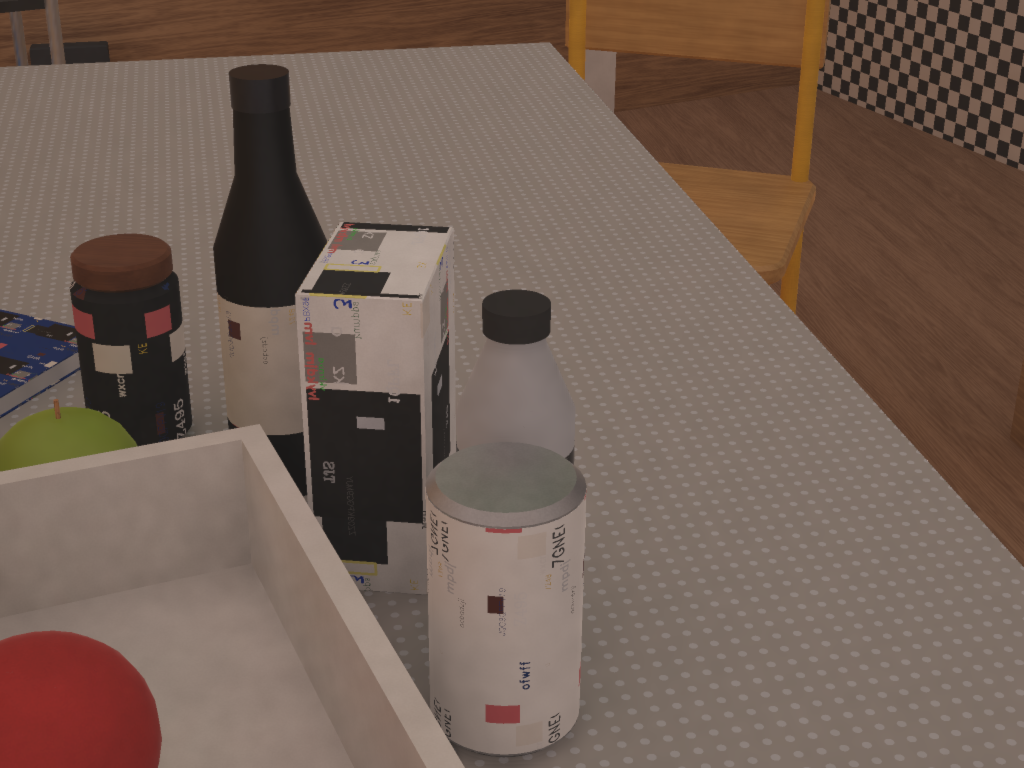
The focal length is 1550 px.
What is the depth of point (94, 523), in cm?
74.5
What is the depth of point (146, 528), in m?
0.76
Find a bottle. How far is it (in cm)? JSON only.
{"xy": [264, 265], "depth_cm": 79.2}
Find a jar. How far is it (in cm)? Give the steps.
Pixel: (131, 335)
Opposite edges: (77, 345), (183, 334)
Size in the image = √((183 − 77)² + (345 − 334)²) = 107 px
Physical size ≈ 5.8 cm
Distance = focal length × physical size ÷ size in the image = 1550 × 5.8 ÷ 107 = 84.0 cm
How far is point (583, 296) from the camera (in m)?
1.11
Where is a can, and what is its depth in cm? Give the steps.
Pixel: (505, 596)
Opposite edges: (505, 442), (505, 756)
Size in the image = 756 − 442 = 314 px
Physical size ≈ 13.3 cm
Distance = focal length × physical size ÷ size in the image = 1550 × 13.3 ÷ 314 = 65.7 cm
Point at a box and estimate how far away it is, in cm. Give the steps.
Pixel: (378, 393)
Opposite edges: (374, 223), (378, 591)
Size in the image = √((378 − 374)² + (591 − 223)²) = 368 px
Physical size ≈ 18.4 cm
Distance = focal length × physical size ÷ size in the image = 1550 × 18.4 ÷ 368 = 77.5 cm
